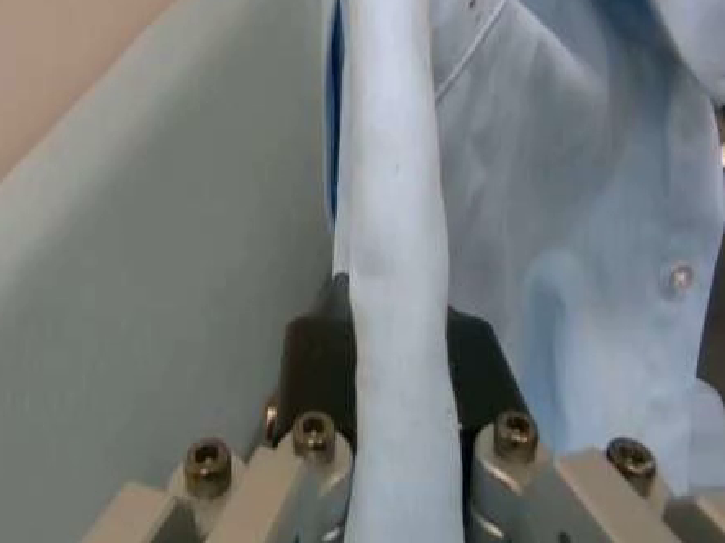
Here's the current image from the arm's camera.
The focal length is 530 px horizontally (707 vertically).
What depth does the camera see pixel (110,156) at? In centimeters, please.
Approximately 55.8 cm.
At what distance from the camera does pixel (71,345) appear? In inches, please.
Approximately 19.9 in.
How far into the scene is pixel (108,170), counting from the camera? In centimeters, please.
Approximately 55.3 cm.
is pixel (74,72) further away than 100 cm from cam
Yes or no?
No.
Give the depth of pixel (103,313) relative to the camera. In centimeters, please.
Approximately 53.5 cm.
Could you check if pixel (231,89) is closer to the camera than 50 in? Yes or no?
Yes.
